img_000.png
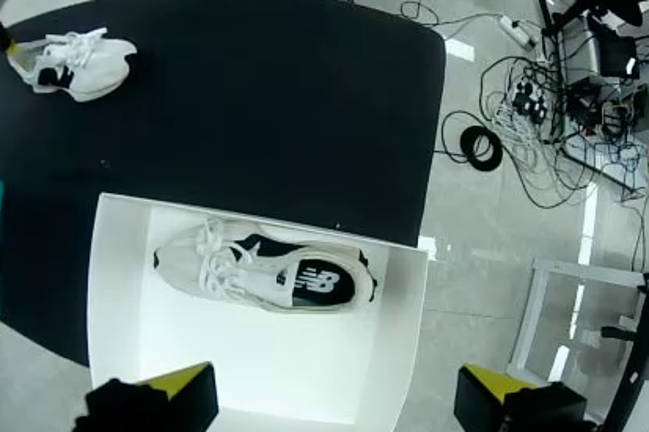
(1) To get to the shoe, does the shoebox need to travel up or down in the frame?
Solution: up
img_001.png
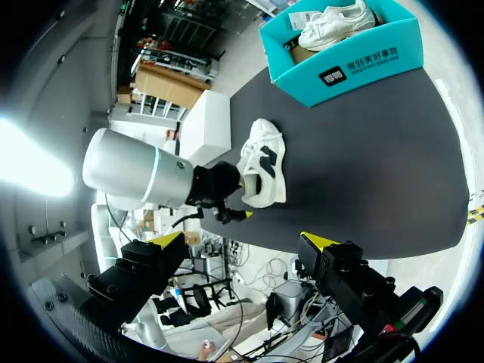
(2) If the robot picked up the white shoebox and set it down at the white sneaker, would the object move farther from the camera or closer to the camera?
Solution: closer
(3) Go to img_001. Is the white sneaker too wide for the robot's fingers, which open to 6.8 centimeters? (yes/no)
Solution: yes
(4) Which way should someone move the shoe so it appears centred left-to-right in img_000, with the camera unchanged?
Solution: right
